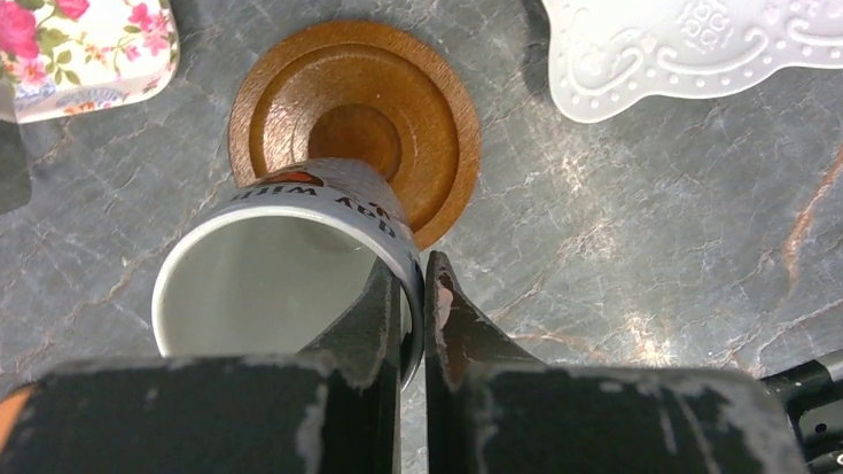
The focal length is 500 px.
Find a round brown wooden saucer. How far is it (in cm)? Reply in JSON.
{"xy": [351, 94], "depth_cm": 20.9}
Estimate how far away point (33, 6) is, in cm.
20.3
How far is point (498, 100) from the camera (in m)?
0.219
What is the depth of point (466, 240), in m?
0.241
